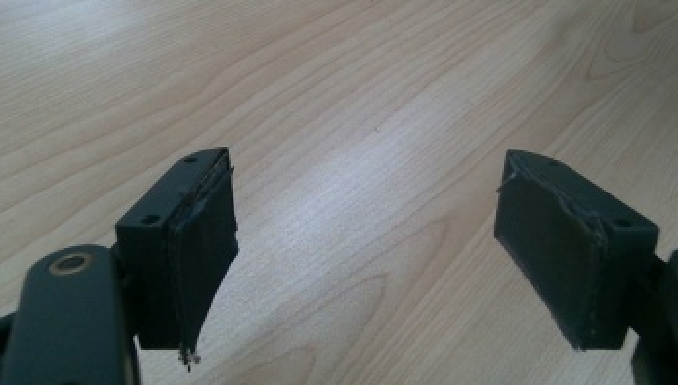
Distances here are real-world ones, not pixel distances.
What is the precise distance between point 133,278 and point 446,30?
232mm

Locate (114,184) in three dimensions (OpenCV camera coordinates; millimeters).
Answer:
(-92, -3, 173)

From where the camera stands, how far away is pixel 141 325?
0.077 m

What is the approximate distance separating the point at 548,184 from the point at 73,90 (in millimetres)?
202

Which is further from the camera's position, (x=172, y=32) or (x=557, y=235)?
(x=172, y=32)

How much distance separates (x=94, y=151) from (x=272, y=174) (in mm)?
76

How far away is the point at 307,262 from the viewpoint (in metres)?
0.168

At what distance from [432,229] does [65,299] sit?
0.144 metres

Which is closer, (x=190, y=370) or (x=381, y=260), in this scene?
(x=190, y=370)

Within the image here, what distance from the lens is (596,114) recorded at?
23.2 cm

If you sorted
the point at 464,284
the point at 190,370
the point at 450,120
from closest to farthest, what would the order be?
1. the point at 190,370
2. the point at 464,284
3. the point at 450,120

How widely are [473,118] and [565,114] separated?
2.17 inches

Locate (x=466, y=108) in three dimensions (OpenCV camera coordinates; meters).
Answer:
(0.066, -0.044, 0.221)

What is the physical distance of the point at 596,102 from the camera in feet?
0.778

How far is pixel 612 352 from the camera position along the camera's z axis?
0.166m

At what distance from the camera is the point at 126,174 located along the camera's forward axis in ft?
0.578

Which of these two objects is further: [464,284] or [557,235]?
[464,284]

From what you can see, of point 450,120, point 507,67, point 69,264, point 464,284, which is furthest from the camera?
point 507,67

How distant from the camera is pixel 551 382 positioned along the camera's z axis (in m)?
0.157

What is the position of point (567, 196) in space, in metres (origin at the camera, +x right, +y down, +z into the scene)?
(0.046, 0.001, 0.086)

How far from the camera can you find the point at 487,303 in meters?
0.169

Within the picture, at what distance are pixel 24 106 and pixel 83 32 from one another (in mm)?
52

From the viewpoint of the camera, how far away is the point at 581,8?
0.282 m
